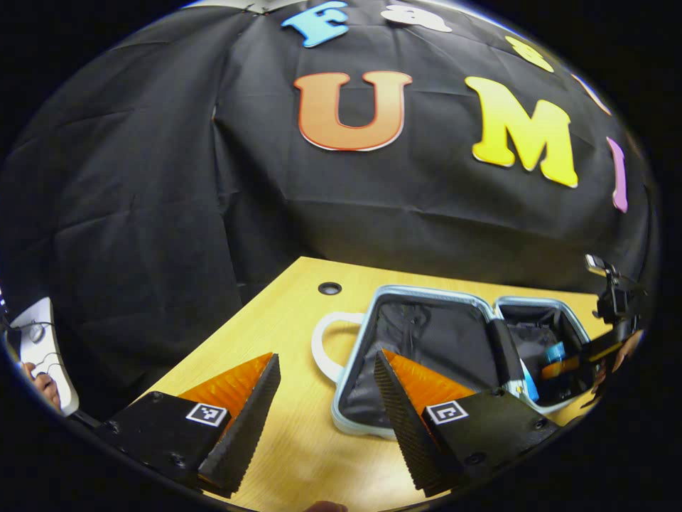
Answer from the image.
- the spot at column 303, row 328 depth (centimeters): 33.9
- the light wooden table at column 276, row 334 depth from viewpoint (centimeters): 31.7
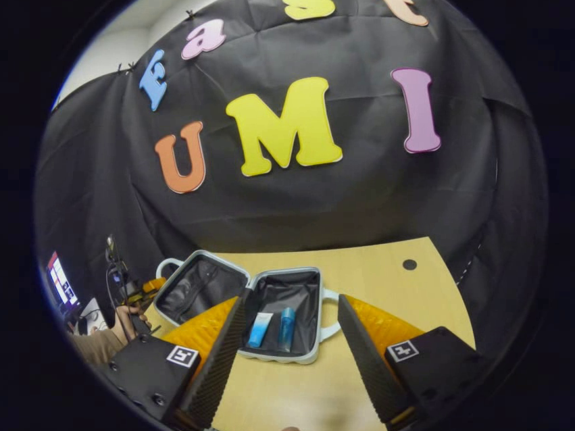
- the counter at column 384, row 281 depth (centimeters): 63.6
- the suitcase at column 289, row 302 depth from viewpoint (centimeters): 61.2
